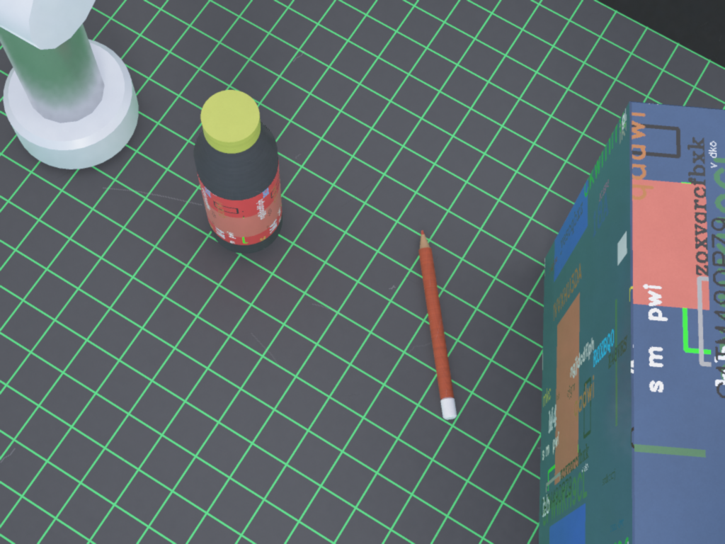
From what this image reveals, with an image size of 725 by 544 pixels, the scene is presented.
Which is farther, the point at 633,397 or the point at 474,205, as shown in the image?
the point at 474,205

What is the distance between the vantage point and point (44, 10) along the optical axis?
56.1 centimetres

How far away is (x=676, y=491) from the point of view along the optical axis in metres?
0.456

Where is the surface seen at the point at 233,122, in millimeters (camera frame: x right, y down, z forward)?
(-66, -77, 579)

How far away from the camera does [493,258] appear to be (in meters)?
0.708

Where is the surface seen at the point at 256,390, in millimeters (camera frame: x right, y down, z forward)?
(-63, 70, 674)

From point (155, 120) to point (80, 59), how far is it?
0.095m

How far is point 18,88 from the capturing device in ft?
2.286

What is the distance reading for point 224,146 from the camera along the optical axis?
1.904 feet

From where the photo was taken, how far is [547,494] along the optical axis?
0.634 metres

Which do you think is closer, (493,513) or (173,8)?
(493,513)

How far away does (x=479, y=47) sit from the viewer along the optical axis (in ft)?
2.491

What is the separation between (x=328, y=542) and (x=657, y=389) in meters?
0.249

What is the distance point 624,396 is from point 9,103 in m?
0.420

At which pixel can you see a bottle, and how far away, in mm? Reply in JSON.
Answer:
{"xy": [238, 173], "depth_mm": 603}

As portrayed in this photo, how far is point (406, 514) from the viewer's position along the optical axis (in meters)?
0.652

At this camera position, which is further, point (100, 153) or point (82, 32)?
point (100, 153)

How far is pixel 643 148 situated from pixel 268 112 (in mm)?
299
